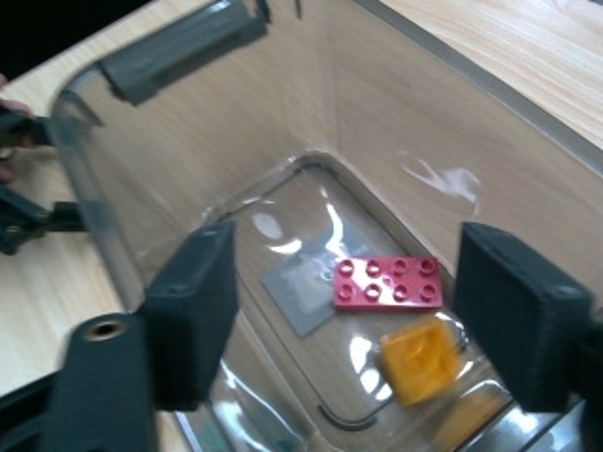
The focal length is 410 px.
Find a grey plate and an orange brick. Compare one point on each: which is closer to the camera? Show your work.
Grey plate: at (308, 290), depth ≈ 26.3 cm
Orange brick: at (421, 358), depth ≈ 22.1 cm
Depths: 22.1 < 26.3
Answer: orange brick
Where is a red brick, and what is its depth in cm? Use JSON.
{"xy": [387, 283], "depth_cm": 24.5}
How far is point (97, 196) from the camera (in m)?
0.16
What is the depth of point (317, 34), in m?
0.25
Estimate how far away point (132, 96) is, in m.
0.22
